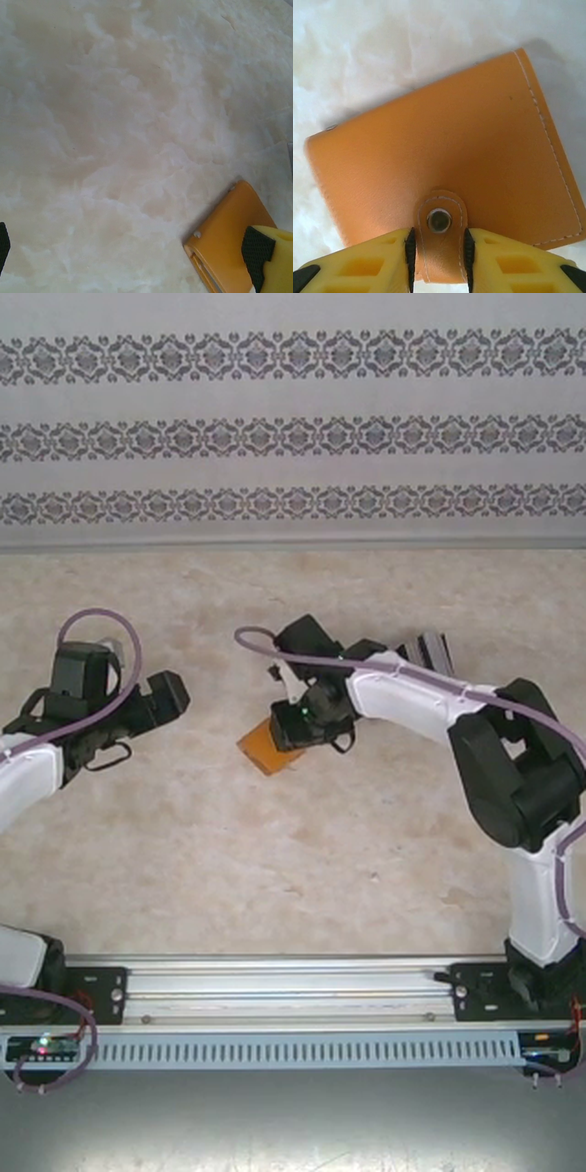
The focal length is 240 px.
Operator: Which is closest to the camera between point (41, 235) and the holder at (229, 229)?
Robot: point (41, 235)
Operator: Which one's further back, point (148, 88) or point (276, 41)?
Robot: point (276, 41)
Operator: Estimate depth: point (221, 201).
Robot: 25.8 centimetres
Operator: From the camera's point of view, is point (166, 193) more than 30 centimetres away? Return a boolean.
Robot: false
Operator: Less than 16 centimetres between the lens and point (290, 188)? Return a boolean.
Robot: false
